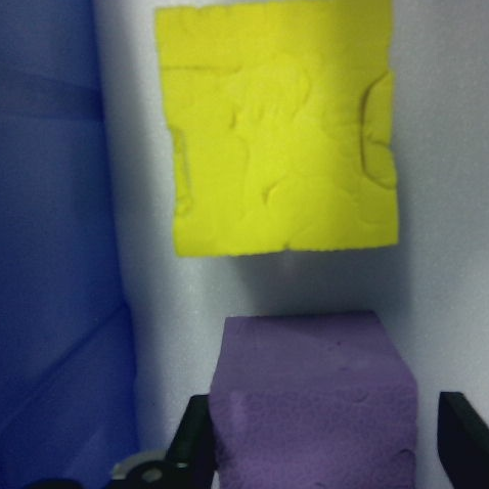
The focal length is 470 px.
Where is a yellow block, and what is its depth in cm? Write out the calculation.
Position in the image: (280, 126)
Endpoints: (170, 132), (391, 120)
Apparent span = √((391 - 170)² + (132 - 120)²) = 221 px
Actual span ≈ 5.5 cm
Depth = focal length · actual span / apparent span = 470 · 5.5 / 221 = 11.7 cm
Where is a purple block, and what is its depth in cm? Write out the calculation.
Position in the image: (311, 397)
Endpoints: (209, 401), (416, 401)
Apparent span = 416 - 209 = 207 px
Actual span ≈ 5.7 cm
Depth = focal length · actual span / apparent span = 470 · 5.7 / 207 = 12.9 cm
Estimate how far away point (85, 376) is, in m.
0.158
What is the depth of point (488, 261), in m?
0.185
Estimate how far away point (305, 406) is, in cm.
13.1
